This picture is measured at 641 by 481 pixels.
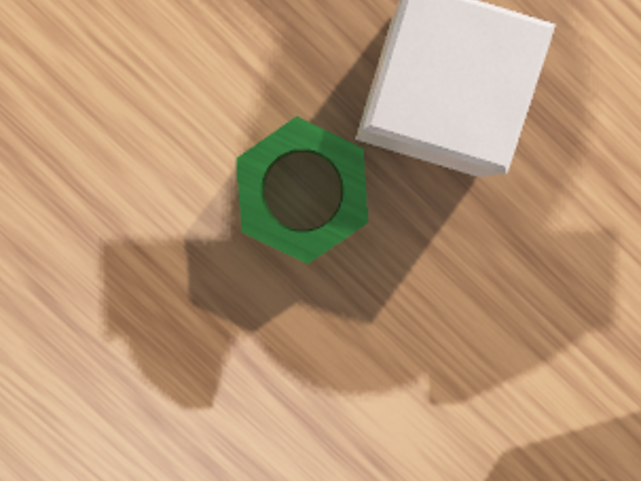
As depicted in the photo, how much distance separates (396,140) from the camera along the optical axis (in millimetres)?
199

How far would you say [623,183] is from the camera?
232mm

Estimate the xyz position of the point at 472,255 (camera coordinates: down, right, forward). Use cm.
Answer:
(0.4, 4.1, 23.2)

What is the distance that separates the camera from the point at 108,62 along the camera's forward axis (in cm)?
22.8

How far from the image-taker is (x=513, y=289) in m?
0.23

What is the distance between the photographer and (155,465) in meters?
0.23

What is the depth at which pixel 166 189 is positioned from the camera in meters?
0.23

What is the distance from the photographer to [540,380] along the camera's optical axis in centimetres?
23.4

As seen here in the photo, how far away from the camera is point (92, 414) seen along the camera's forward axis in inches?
9.16

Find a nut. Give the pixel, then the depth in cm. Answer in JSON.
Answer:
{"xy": [282, 145], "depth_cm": 21.3}
